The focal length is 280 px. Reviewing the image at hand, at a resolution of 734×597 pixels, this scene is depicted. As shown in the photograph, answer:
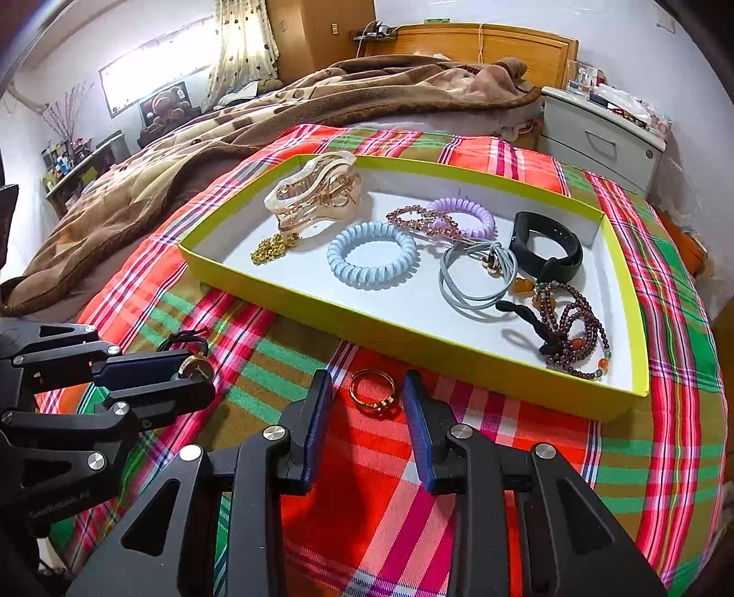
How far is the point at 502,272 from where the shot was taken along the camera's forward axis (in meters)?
0.155

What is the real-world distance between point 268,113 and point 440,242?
815mm

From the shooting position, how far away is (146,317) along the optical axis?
17.0 centimetres

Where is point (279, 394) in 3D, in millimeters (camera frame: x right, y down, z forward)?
(-42, 42, 129)

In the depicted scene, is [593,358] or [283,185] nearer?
[593,358]

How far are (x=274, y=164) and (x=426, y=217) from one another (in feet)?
0.786

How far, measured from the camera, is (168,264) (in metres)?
0.205

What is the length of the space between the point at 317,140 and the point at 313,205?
21.9cm

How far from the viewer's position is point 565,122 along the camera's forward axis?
0.526 metres

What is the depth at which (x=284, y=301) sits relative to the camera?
0.134 metres

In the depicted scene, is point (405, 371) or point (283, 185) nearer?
point (405, 371)

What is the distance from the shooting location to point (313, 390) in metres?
0.103

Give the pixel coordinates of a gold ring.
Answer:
(373,391)

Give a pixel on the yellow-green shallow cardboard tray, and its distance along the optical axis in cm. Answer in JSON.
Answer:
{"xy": [459, 354], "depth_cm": 10.2}

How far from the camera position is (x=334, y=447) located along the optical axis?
11.0 centimetres

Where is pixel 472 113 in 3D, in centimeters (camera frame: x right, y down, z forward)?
(25.1, -45.8, 51.4)

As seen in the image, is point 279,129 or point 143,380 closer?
point 143,380

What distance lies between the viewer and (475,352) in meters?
0.096

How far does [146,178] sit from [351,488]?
83.3cm
